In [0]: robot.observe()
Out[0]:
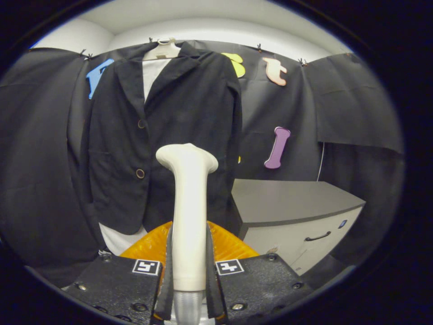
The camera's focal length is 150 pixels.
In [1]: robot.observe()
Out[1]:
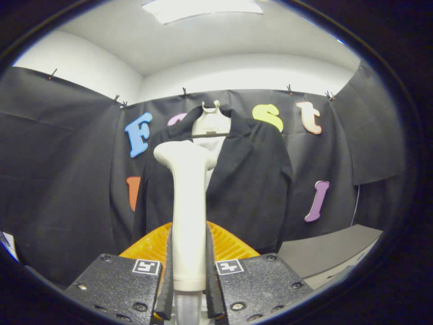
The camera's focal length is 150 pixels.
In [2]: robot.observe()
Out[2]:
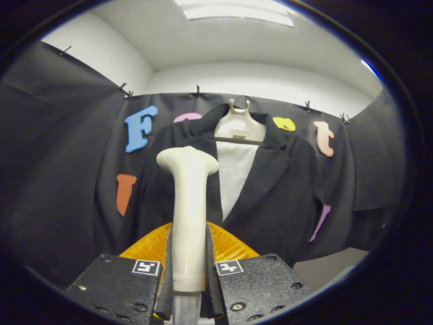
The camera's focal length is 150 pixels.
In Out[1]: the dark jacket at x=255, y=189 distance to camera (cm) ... 32.4
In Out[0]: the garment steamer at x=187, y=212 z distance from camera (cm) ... 11.9
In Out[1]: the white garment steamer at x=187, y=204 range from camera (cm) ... 12.5
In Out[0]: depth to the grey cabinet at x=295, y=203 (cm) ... 33.2
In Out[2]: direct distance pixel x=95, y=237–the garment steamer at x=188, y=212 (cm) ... 102.4
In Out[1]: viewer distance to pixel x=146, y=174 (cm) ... 37.5
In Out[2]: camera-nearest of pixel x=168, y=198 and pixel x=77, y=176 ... pixel x=168, y=198
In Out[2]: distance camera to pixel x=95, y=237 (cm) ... 57.0
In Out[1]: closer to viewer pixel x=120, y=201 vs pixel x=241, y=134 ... pixel x=241, y=134
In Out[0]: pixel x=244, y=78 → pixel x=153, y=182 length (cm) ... 84.5
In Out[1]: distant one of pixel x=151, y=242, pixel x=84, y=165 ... pixel x=84, y=165
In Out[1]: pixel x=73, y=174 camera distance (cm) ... 53.1
